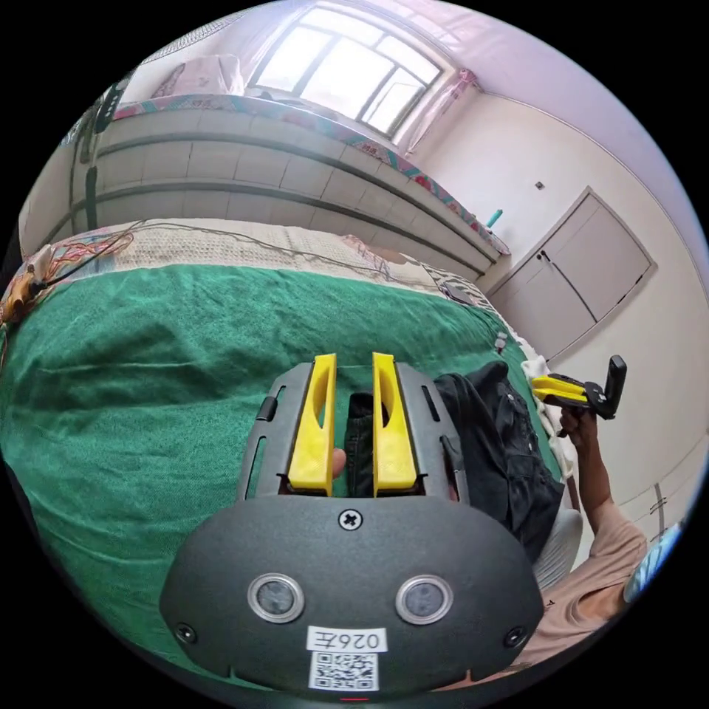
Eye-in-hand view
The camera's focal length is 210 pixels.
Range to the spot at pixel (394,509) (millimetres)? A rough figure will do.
~48mm
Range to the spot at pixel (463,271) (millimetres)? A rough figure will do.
~1960mm
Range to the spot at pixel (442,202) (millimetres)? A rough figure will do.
~1118mm
